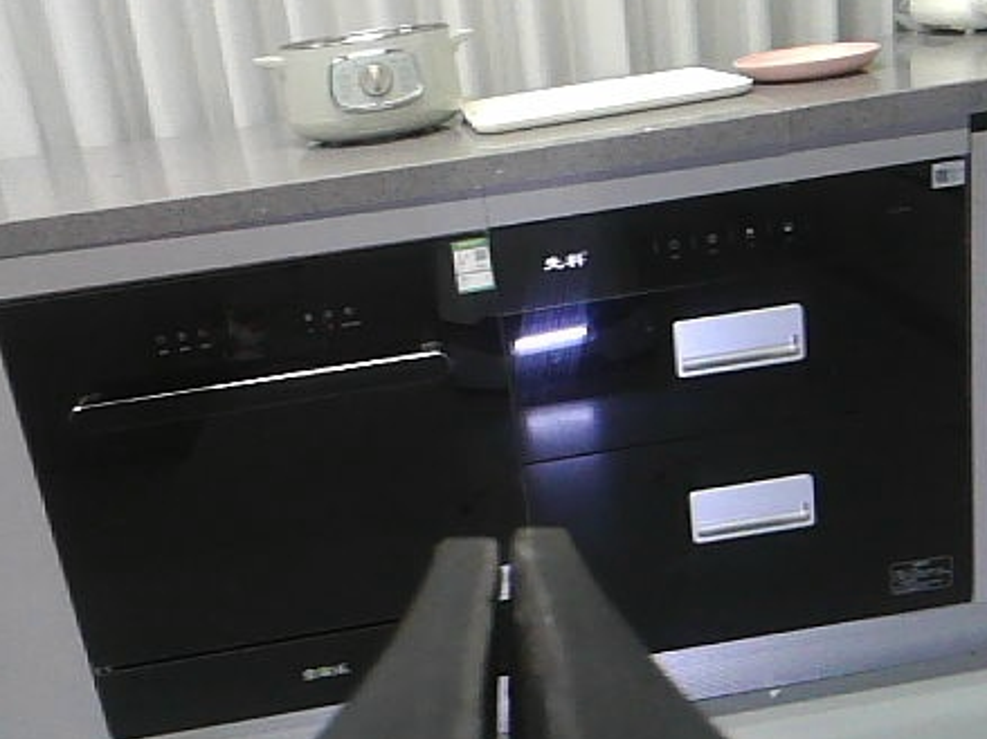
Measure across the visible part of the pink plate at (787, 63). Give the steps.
True span ≈ 17.4 cm
Opposite edges: (739, 69), (875, 55)
Span in pixels = √((875 − 739)² + (69 − 55)²) = 137 px
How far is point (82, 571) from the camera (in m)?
1.419
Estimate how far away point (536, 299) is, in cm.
137.0
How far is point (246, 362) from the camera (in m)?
1.350
